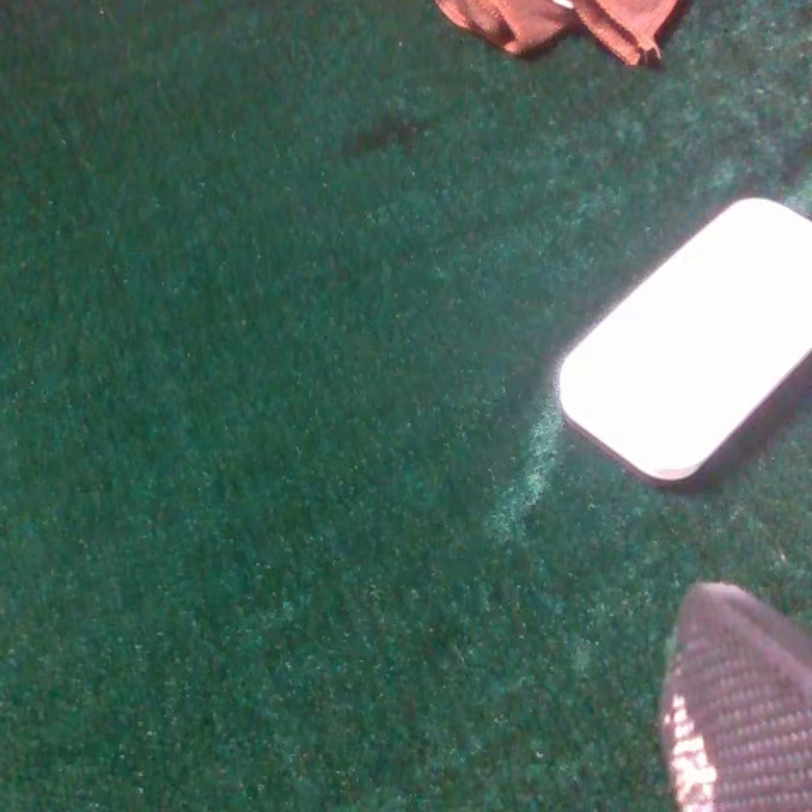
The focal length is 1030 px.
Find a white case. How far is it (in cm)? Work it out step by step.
Location: (690, 338)
Edge pixels: (648, 279), (766, 397)
Size in pixels = sqrt((766 - 648)^2 + (397 - 279)^2) = 167 px
Real size ≈ 6.3 cm
Distance from the camera = focal length * real size / size in pixels = 1030 * 6.3 / 167 = 38.9 cm
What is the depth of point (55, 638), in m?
0.38
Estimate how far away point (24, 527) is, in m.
0.41
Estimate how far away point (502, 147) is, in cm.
49.0
